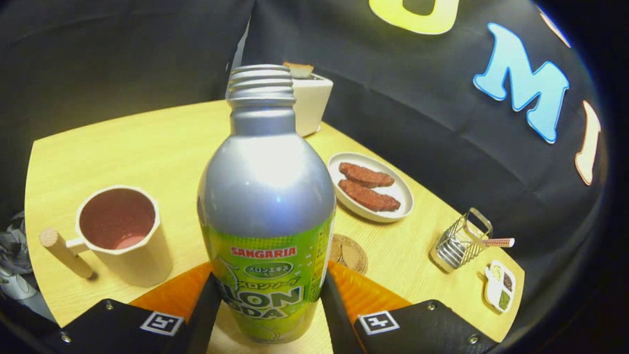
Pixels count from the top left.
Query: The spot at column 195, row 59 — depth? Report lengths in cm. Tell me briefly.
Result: 70.0 cm or so.
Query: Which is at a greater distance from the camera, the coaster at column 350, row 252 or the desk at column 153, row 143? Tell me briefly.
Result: Looks like the desk.
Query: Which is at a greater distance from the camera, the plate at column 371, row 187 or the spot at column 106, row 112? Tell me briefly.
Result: That would be the spot at column 106, row 112.
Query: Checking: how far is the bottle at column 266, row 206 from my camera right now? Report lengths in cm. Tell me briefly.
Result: 7.8 cm.
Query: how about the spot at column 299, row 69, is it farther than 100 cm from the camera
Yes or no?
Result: no
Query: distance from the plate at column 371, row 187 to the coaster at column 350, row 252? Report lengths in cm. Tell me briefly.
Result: Approximately 20.7 cm.
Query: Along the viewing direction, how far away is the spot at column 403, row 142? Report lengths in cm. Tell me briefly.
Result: Looks like 63.6 cm.
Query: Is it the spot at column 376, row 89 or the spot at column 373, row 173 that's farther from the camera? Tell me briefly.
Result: I think the spot at column 376, row 89.
